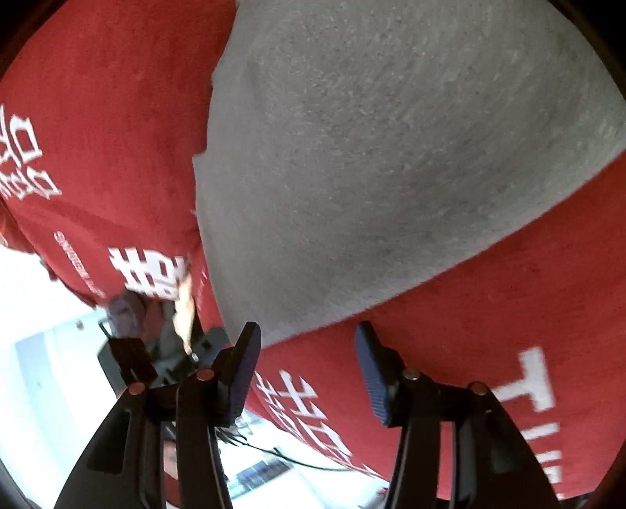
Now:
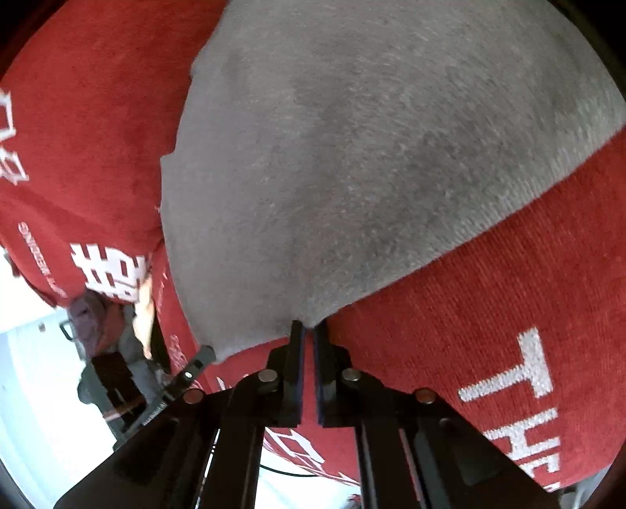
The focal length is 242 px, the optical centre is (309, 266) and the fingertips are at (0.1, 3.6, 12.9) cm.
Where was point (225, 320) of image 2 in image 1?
[254, 316]
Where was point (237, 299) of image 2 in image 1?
[264, 297]
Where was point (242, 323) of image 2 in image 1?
[269, 319]
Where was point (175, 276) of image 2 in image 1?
[211, 274]
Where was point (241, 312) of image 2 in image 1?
[268, 309]
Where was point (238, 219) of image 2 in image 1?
[264, 222]
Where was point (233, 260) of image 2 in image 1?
[260, 259]
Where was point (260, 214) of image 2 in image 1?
[282, 218]
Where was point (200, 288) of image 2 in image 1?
[232, 285]
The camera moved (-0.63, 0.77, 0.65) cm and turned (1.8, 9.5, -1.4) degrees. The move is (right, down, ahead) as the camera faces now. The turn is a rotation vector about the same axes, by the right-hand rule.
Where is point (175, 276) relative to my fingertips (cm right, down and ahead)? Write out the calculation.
Match in image 1: (211, 274)
Lens distortion: too large to triangulate
Depth by eye ≈ 25.1 cm
Right of the camera ≈ -15.5 cm
Down from the camera ≈ 1.1 cm
From the fingertips = (right, down, depth) - fingertips = (-15.5, 1.1, 25.1) - (0.1, 3.6, 12.9) = (-15.6, -2.5, 12.2) cm
Between the fingers? no
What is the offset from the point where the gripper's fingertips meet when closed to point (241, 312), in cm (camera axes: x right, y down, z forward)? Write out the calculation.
Match in image 1: (268, 309)
Lens distortion: too large to triangulate
Depth by eye ≈ 16.1 cm
Right of the camera ≈ -4.7 cm
Down from the camera ≈ 3.2 cm
From the fingertips = (right, down, depth) - fingertips = (-4.7, 3.2, 16.1) - (0.1, 3.6, 12.9) = (-4.8, -0.4, 3.2) cm
Between the fingers? no
